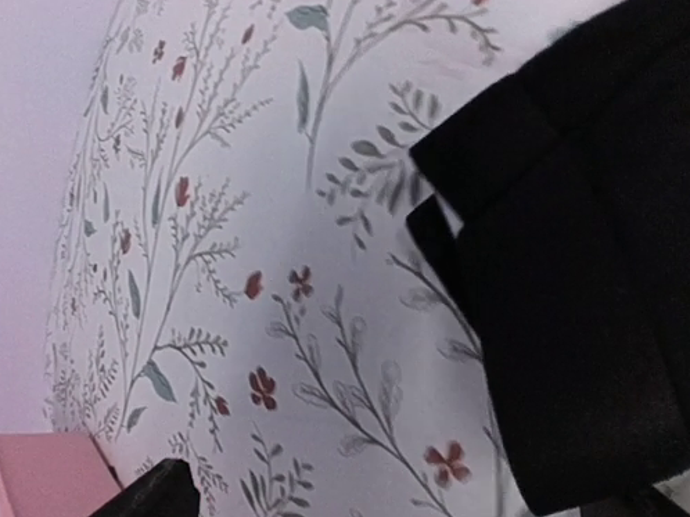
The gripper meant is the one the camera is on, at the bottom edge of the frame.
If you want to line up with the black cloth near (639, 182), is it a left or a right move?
right

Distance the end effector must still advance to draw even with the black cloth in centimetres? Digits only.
2.7

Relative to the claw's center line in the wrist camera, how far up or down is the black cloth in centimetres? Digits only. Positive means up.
+6.1

